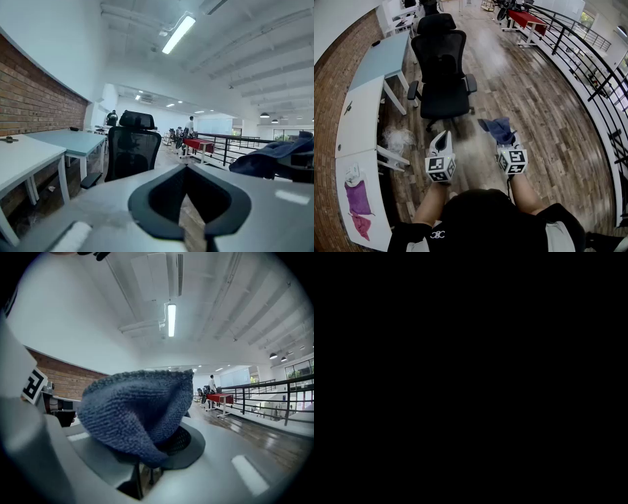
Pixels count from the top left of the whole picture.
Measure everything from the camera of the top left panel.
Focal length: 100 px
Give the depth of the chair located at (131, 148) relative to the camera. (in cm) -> It's 103.5cm away.
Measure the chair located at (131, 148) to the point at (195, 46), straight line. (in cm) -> approx 294.1cm
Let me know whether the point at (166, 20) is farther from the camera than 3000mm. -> No.
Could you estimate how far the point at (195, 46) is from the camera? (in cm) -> I'd say 217.6cm.
